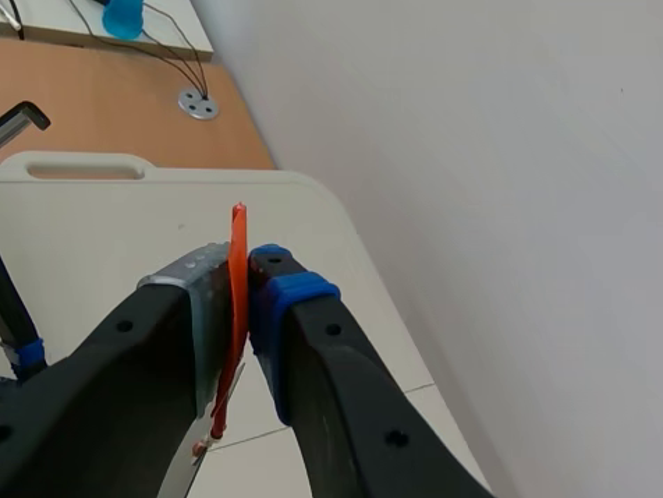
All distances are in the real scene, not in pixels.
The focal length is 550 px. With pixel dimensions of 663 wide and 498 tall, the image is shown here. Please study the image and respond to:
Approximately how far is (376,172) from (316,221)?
21.0cm

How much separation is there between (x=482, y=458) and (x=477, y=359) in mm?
126

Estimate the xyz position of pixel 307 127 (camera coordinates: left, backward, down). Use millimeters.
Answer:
(40, -877, -194)

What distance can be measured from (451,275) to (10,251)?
0.489m

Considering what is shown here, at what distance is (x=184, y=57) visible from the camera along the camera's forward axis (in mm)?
1005

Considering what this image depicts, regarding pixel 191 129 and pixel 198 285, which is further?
pixel 191 129

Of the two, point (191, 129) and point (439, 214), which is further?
point (191, 129)

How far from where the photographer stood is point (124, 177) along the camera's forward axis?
0.513 metres

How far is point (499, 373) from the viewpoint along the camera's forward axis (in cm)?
65.0

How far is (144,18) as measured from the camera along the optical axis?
98.6cm

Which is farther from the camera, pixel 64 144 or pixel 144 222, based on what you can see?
pixel 64 144

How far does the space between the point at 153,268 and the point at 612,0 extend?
0.480 metres

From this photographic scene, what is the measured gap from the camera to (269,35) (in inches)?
36.49

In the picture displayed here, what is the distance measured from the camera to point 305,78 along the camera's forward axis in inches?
34.09

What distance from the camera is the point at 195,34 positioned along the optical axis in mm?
1034

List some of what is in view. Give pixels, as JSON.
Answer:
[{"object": "orange handle", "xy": [237, 258]}]

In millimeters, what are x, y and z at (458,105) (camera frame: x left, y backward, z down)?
(-149, -651, -169)

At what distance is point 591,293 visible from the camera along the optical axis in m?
0.558
